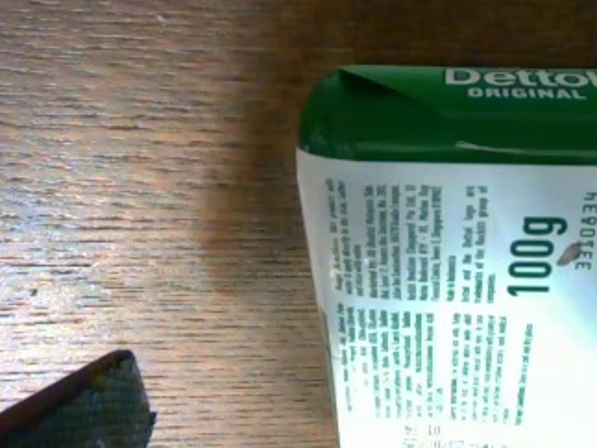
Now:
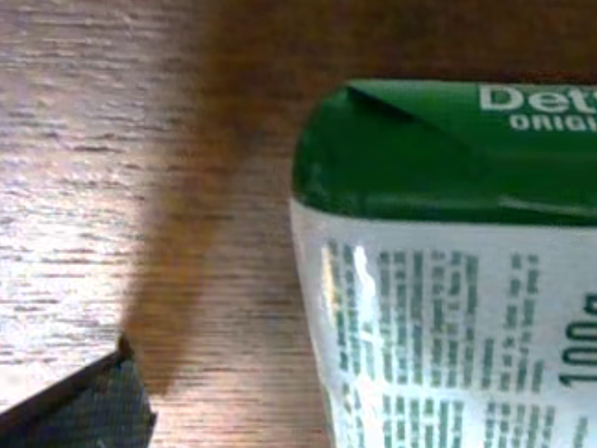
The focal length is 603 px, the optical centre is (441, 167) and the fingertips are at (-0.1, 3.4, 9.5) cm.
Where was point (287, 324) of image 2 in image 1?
[288, 283]
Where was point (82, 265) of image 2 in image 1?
[112, 231]
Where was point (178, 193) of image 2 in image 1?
[197, 165]
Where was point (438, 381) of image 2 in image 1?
[413, 295]
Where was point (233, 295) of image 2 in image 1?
[242, 256]
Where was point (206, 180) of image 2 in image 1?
[220, 154]
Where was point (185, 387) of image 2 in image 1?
[198, 345]
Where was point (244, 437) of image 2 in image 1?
[249, 392]
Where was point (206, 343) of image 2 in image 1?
[217, 302]
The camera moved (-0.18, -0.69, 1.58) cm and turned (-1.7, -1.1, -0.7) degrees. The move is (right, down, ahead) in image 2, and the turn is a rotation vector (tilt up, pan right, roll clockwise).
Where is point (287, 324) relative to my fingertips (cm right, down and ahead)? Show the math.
Match in image 1: (288, 283)
Lens distortion: small
Corrected for the turn = (288, 283) rotated by (1.7, 1.1, 0.7) degrees = (300, 262)
Parallax in y = 262 - 324 = -62 px
Pixels from centre = 262 - 167 = 95 px
Depth = (focal length * move down - pixels from centre * move ahead) / parallax = (603 * (-0.69) - 95 * 1.58) / (-62) = (-416.07 - 150.1) / (-62) = -566.17 / (-62) = 9.1 cm
Right of the camera = (x - centre x) * depth / focal length = (287 - 441) * 9.1 / 603 = -2.3 cm
Down from the camera = (y - centre y) * depth / focal length = (324 - 167) * 9.1 / 603 = 2.4 cm
Offset = (right, down, depth) - fingertips = (-2.3, 2.4, 9.1) - (-0.1, 3.4, 9.5) = (-2.2, -1.0, -0.4) cm
Between the fingers? maybe
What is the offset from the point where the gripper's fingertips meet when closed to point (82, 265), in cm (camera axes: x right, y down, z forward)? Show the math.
Match in image 1: (112, 231)
Lens distortion: small
Corrected for the turn = (112, 231) rotated by (1.7, 1.1, 0.7) degrees = (127, 209)
Parallax in y = 209 - 265 = -56 px
Pixels from centre = 209 - 167 = 42 px
Depth = (focal length * move down - pixels from centre * move ahead) / parallax = (603 * (-0.69) - 42 * 1.58) / (-56) = (-416.07 - 66.36) / (-56) = -482.43 / (-56) = 8.6 cm
Right of the camera = (x - centre x) * depth / focal length = (82 - 441) * 8.6 / 603 = -5.1 cm
Down from the camera = (y - centre y) * depth / focal length = (265 - 167) * 8.6 / 603 = 1.4 cm
Offset = (right, down, depth) - fingertips = (-5.1, 1.4, 8.6) - (-0.1, 3.4, 9.5) = (-5.0, -2.0, -0.9) cm
Between the fingers? no
